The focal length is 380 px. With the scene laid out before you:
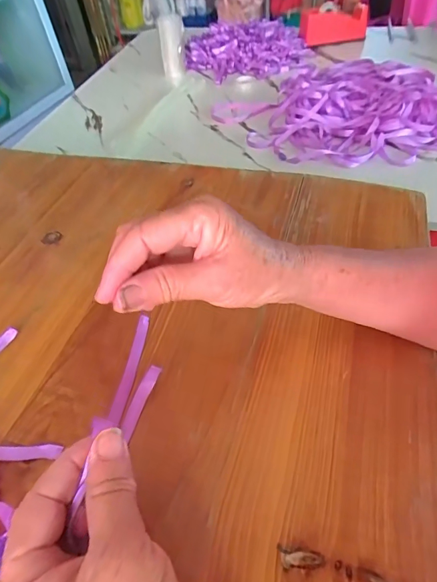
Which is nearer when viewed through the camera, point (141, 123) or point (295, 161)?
point (295, 161)

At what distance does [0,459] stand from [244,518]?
171 mm

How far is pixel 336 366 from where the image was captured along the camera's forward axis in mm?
294

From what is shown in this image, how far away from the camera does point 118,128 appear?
2.333ft

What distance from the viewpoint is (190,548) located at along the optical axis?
22.1 centimetres

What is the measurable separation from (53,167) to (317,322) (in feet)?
1.434

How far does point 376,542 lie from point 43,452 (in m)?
0.224

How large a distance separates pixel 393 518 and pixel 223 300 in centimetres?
17.0

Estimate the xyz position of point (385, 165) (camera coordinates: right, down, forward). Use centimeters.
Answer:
(24.6, -18.6, 55.6)

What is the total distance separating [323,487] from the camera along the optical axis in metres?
0.243

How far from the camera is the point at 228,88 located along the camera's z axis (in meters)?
0.772

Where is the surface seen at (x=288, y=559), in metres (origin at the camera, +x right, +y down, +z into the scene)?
(0.040, 0.155, 0.217)

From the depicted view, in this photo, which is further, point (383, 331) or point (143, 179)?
point (143, 179)

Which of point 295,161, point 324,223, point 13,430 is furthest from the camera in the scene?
point 295,161

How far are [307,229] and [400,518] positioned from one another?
26.9 centimetres

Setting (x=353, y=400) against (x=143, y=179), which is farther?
(x=143, y=179)

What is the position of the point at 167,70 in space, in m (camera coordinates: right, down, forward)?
(-0.112, -0.484, 0.825)

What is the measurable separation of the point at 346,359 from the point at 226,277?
13.7 cm

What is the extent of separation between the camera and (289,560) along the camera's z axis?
217 mm

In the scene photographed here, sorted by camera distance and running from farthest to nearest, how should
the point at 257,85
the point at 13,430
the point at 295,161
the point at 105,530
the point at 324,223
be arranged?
the point at 257,85 → the point at 295,161 → the point at 324,223 → the point at 13,430 → the point at 105,530

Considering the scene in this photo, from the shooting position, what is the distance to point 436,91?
61.9 cm

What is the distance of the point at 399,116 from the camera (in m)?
0.598

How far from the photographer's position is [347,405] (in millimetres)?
279
